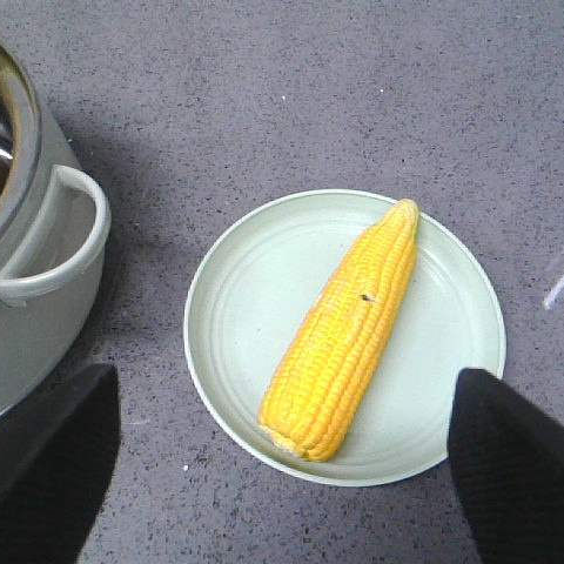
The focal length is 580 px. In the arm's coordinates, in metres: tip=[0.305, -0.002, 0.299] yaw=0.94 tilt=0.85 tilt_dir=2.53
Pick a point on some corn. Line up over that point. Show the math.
Corn: pixel (326, 370)
Spot straight below the gripper: (287, 510)
Offset right in the image ≈ 0.020 m
Offset up in the image ≈ 0.066 m
Image right, in the arm's axes = (cos(yaw), sin(yaw)) = (cos(0.94), sin(0.94)) = (0.590, 0.808)
Image up, in the arm's axes = (-sin(yaw), cos(yaw)) = (-0.808, 0.590)
Move = offset right * image right + offset up * image up = 0.020 * (0.590, 0.808) + 0.066 * (-0.808, 0.590) = (-0.042, 0.055) m
New position = tip + move = (0.305, -0.002) + (-0.042, 0.055) = (0.263, 0.053) m
Distance to move = sqrt((-0.042)^2 + 0.055^2) = 0.069 m
Already lined up (within 0.02 m)? 0.069 >= 0.02, so no
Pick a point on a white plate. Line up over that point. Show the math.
White plate: pixel (262, 275)
Spot straight below the gripper: (287, 510)
Offset right in the image ≈ -0.018 m
Offset up in the image ≈ 0.145 m
Image right, in the arm's axes = (cos(yaw), sin(yaw)) = (cos(0.94), sin(0.94)) = (0.590, 0.808)
Image up, in the arm's axes = (-sin(yaw), cos(yaw)) = (-0.808, 0.590)
Move = offset right * image right + offset up * image up = -0.018 * (0.590, 0.808) + 0.145 * (-0.808, 0.590) = (-0.128, 0.071) m
New position = tip + move = (0.305, -0.002) + (-0.128, 0.071) = (0.177, 0.069) m
Distance to move = sqrt((-0.128)^2 + 0.071^2) = 0.146 m
Already lined up (within 0.02 m)? 0.146 >= 0.02, so no
